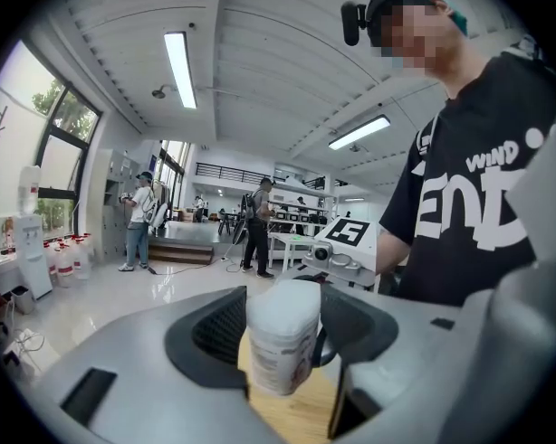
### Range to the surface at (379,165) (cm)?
Roughly 302.5 centimeters.

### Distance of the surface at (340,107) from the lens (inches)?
The surface at (340,107) sits about 63.3 inches away.

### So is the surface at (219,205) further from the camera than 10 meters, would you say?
no

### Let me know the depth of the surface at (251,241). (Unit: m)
That's 2.444 meters.

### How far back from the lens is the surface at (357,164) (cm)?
About 345.4 centimeters from the camera.

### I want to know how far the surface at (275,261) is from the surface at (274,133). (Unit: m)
Best guess: 2.977 meters.

